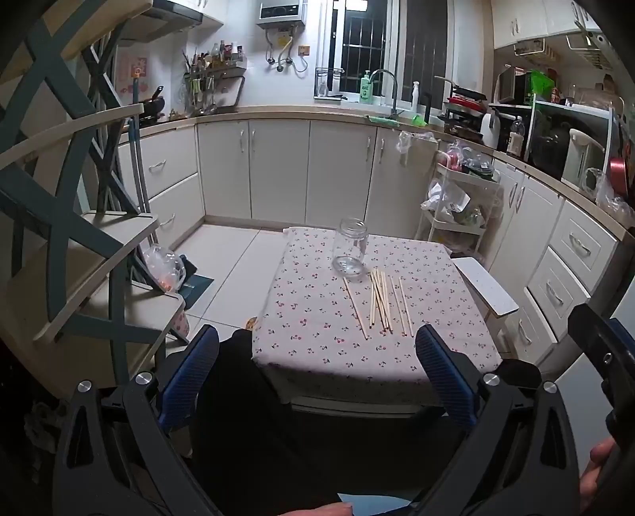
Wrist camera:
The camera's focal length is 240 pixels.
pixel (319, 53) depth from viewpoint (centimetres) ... 138
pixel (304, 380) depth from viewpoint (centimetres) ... 39
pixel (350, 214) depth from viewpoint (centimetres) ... 151
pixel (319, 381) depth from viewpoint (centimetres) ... 39
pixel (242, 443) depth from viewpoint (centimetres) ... 27
